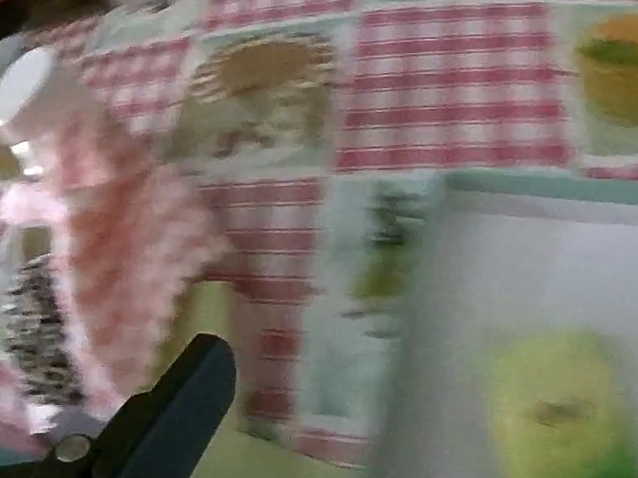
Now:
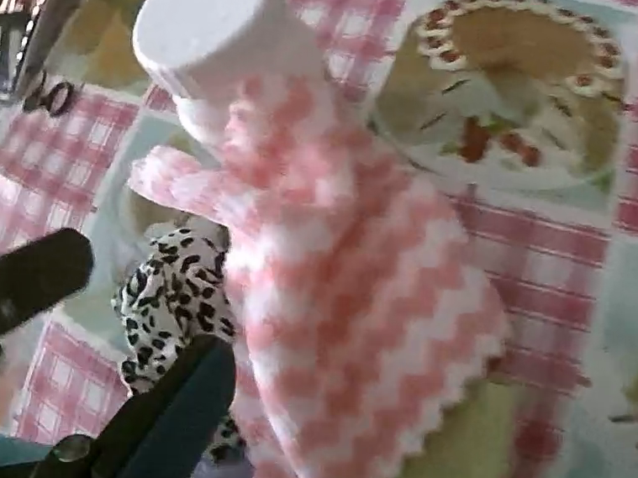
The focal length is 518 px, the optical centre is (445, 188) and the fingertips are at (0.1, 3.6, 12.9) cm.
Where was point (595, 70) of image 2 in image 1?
[315, 68]
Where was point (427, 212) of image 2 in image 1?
[164, 183]
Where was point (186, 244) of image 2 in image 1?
[47, 260]
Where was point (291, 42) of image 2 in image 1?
[73, 97]
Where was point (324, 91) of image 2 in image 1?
[93, 118]
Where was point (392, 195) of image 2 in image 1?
[144, 178]
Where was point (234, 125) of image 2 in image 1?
[44, 153]
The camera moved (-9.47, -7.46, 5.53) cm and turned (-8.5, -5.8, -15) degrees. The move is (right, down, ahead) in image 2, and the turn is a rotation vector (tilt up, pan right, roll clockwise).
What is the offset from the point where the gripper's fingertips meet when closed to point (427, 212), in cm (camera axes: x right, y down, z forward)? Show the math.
In image 1: (164, 183)
Lens distortion: too large to triangulate
Depth by eye ≈ 16.9 cm
Right of the camera = (x - centre x) × depth / focal length = (427 - 445) × 16.9 / 518 = -0.6 cm
Down from the camera = (y - centre y) × depth / focal length = (212 - 188) × 16.9 / 518 = 0.8 cm
Offset = (right, down, depth) - fingertips = (-0.6, 0.8, 16.9) - (0.1, 3.6, 12.9) = (-0.7, -2.8, 4.0) cm
Between the fingers? no
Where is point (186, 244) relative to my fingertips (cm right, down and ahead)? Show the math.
In image 1: (47, 260)
Lens distortion: too large to triangulate
Depth by eye ≈ 19.5 cm
Right of the camera ≈ -10.8 cm
Down from the camera ≈ 2.3 cm
Offset = (right, down, depth) - fingertips = (-10.8, 2.3, 19.5) - (0.1, 3.6, 12.9) = (-10.9, -1.3, 6.6) cm
Between the fingers? no
